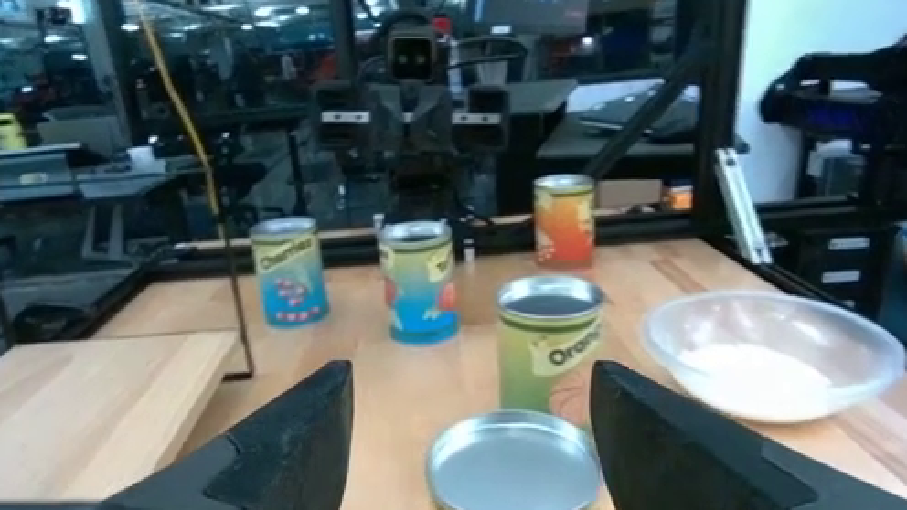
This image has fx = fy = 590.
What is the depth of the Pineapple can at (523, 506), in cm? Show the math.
True size: about 5.7 cm
Opposite edges: (434, 506), (597, 506)
Size in pixels = 597 - 434 = 163 px
Distance = focal length * true size / size in pixels = 590 * 5.7 / 163 = 20.6 cm
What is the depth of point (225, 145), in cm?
340.2
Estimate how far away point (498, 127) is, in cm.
57.1
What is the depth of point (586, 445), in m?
0.23
